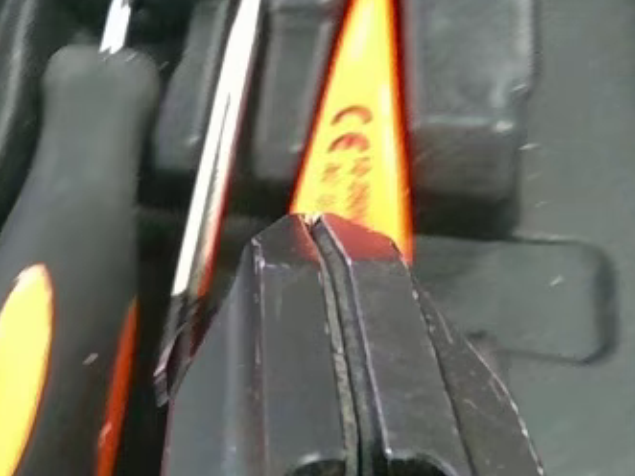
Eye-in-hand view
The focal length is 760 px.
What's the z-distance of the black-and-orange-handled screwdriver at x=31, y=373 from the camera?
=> 3.9 inches.
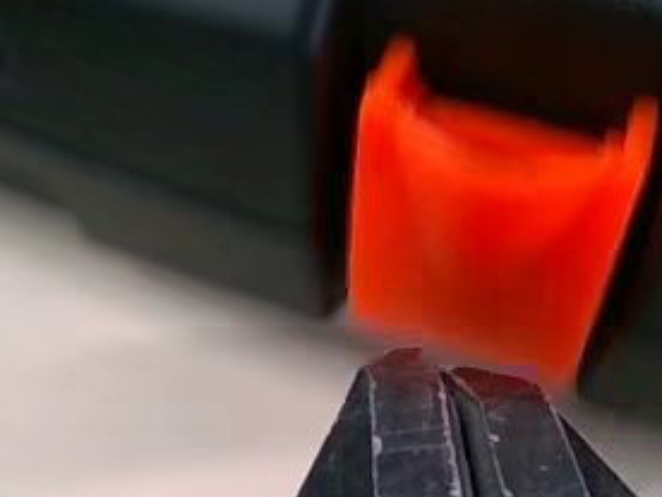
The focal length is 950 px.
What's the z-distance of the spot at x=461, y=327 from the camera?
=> 3.9 inches.
